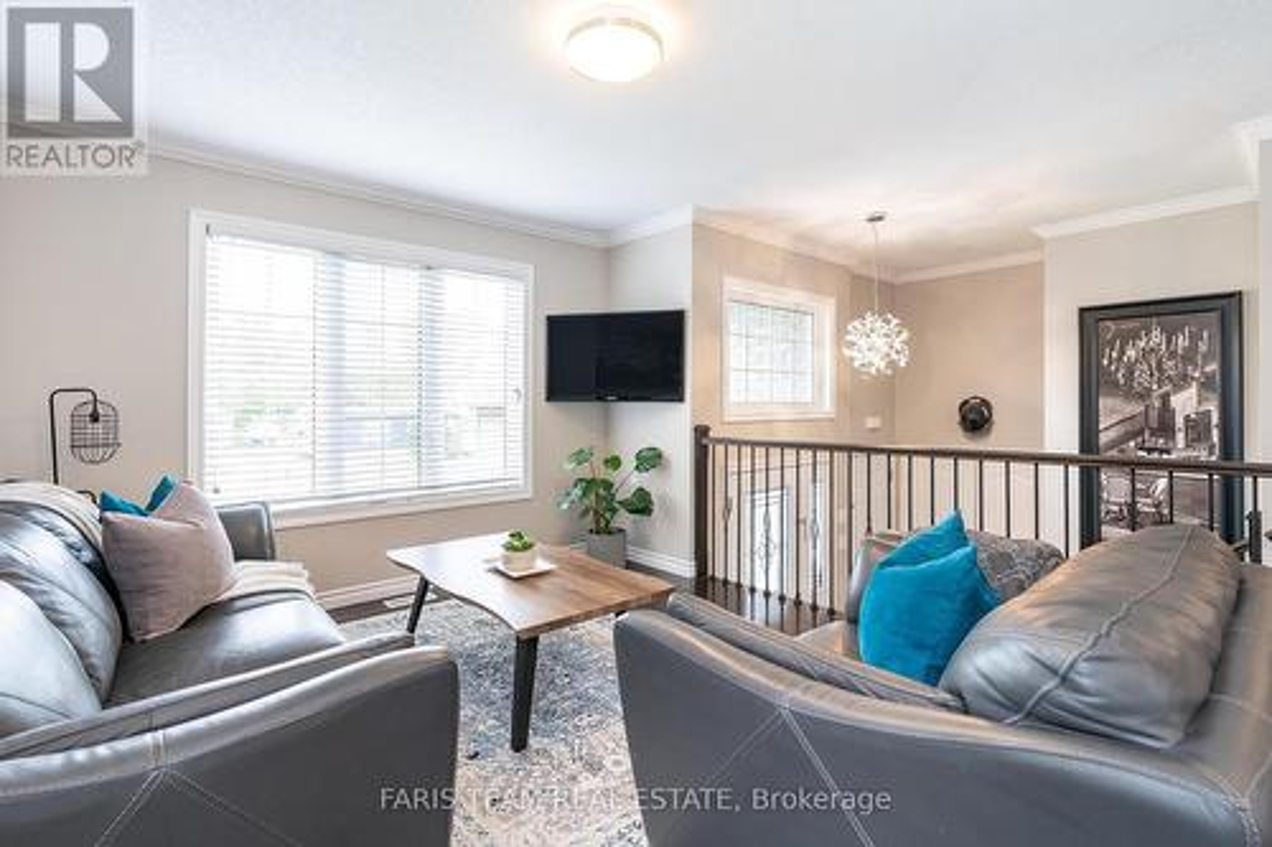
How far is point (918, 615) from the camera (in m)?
1.244
